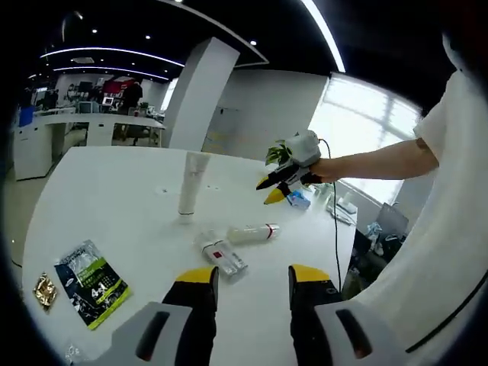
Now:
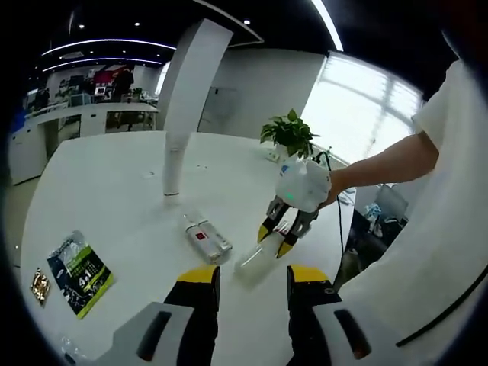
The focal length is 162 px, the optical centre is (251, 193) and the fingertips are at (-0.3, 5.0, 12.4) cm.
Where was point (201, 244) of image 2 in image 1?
[218, 262]
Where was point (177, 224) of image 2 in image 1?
[193, 242]
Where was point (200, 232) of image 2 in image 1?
[217, 251]
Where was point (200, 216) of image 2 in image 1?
[215, 236]
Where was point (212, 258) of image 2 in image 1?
[229, 275]
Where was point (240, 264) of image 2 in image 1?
[253, 280]
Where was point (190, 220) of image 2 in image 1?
[206, 239]
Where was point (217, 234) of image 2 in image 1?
[233, 253]
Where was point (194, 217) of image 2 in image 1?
[210, 237]
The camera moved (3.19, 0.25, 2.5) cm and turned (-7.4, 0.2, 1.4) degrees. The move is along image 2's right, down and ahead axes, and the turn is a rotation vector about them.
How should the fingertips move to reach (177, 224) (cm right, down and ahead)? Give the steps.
In image 1: (193, 242)
Lens distortion: too large to triangulate
Estimated depth ~ 32.7 cm
Right of the camera ~ -16.4 cm
Down from the camera ~ 6.8 cm
From the fingertips = (right, down, depth) - fingertips = (-16.4, 6.8, 32.7) - (-0.3, 5.0, 12.4) = (-16.1, 1.8, 20.3) cm
If I closed now, would that point be between the fingertips? no
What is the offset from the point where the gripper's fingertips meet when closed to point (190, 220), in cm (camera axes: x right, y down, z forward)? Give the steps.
In image 1: (206, 239)
Lens distortion: too large to triangulate
Estimated depth ~ 32.1 cm
Right of the camera ~ -12.9 cm
Down from the camera ~ 5.7 cm
From the fingertips = (right, down, depth) - fingertips = (-12.9, 5.7, 32.1) - (-0.3, 5.0, 12.4) = (-12.6, 0.7, 19.7) cm
If I closed now, would that point be between the fingertips? no
